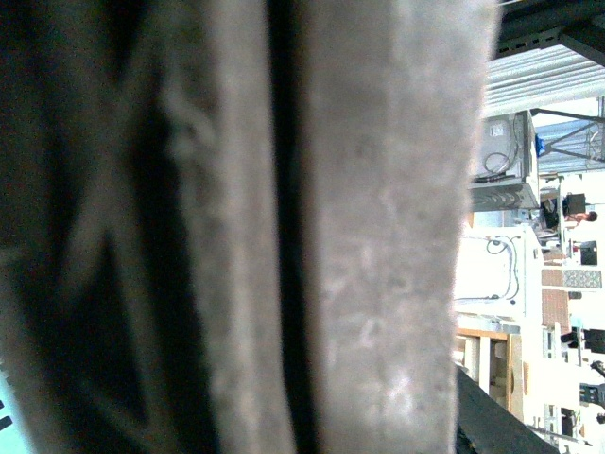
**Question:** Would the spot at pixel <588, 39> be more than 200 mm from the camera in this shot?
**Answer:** yes

